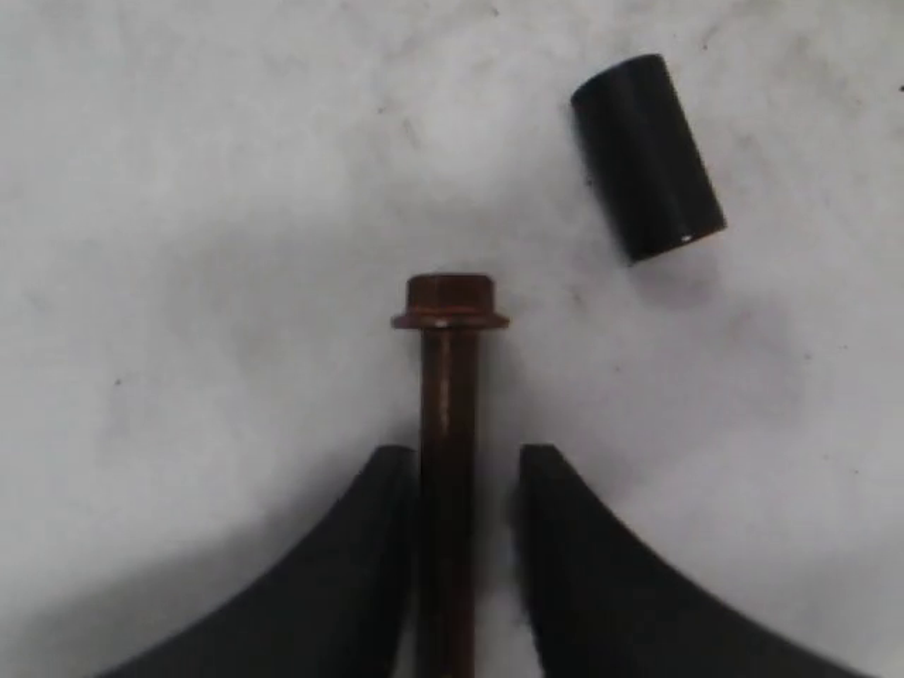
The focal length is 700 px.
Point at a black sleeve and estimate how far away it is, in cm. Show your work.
Location: (649, 157)
Opposite edges: (607, 70), (676, 248)
Apparent size = √((676 - 607)² + (248 - 70)²) = 191 px
True size ≈ 3.2 cm
Distance = focal length · true size / apparent size = 700 · 3.2 / 191 = 11.7 cm
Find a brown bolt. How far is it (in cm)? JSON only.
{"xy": [448, 410], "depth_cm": 11.3}
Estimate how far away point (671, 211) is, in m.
0.12
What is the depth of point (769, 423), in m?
0.14
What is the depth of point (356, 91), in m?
0.13
